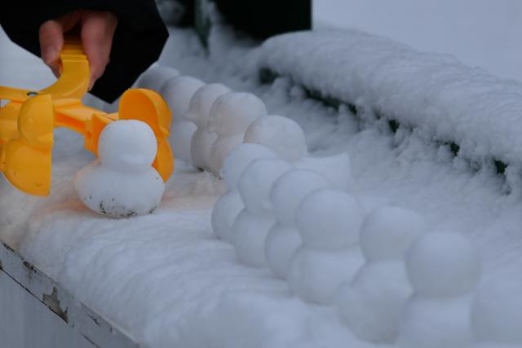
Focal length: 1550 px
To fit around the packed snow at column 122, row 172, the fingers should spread 0.07m.
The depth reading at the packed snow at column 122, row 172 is 1.24m.
